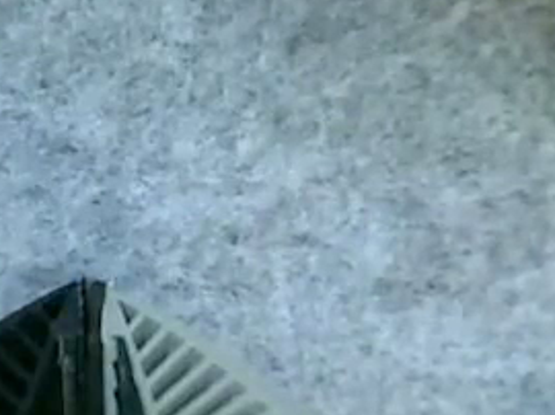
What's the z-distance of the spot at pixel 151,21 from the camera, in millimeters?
It's roughly 97 millimeters from the lens.
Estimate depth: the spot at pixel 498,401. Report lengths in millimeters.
Depth: 120 millimeters.
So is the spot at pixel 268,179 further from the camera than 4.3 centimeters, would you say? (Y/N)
Y
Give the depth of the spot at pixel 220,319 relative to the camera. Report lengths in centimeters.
Somewhere near 11 centimeters.
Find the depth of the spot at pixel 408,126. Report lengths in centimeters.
About 11 centimeters from the camera.
